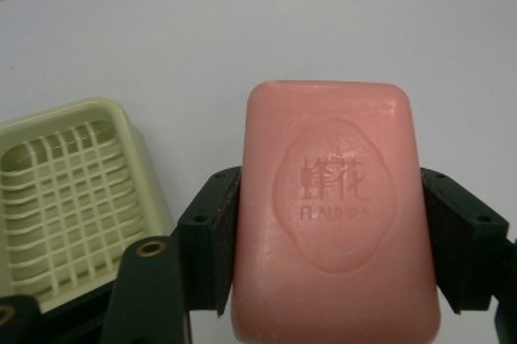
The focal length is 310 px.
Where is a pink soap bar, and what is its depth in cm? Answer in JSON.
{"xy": [333, 275], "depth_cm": 7.4}
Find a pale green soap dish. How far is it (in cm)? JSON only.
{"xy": [76, 201], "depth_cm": 18.2}
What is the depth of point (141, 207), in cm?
16.7
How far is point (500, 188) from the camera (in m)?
0.223
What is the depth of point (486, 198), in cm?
21.8
